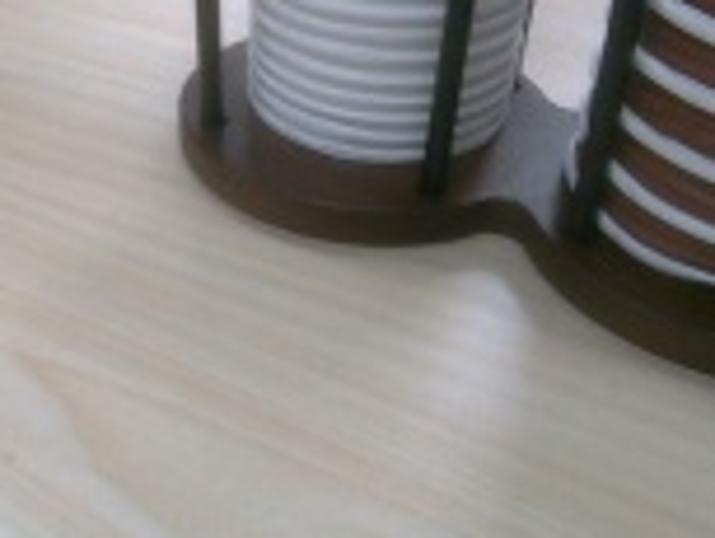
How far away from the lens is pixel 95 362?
8.75 inches

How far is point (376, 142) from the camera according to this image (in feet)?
0.87

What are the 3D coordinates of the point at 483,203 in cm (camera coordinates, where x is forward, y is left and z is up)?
(26.4, -3.1, 1.7)

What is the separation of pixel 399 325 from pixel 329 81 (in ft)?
0.21

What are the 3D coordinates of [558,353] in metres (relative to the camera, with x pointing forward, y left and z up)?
(0.238, -0.044, -0.018)

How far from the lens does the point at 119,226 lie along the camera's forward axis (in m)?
0.26

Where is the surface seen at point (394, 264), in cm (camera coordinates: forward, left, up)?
(25.9, -0.8, 0.2)

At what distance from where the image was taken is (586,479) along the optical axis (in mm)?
211

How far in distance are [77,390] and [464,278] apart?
0.323ft

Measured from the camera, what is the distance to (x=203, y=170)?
0.896 feet

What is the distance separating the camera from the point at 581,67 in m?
0.35

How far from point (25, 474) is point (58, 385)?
0.02 meters

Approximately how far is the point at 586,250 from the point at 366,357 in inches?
2.31

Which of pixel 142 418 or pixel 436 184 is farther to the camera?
pixel 436 184

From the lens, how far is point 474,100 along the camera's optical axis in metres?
0.27

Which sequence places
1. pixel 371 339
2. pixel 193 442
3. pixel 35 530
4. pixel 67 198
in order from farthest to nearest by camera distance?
1. pixel 67 198
2. pixel 371 339
3. pixel 193 442
4. pixel 35 530

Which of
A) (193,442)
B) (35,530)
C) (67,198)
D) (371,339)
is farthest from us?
(67,198)

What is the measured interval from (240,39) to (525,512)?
0.21m

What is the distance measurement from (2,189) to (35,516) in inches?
4.39

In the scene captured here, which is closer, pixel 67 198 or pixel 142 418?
pixel 142 418

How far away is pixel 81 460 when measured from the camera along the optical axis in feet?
0.66

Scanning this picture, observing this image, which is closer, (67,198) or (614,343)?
(614,343)

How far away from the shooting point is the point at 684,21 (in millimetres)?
209
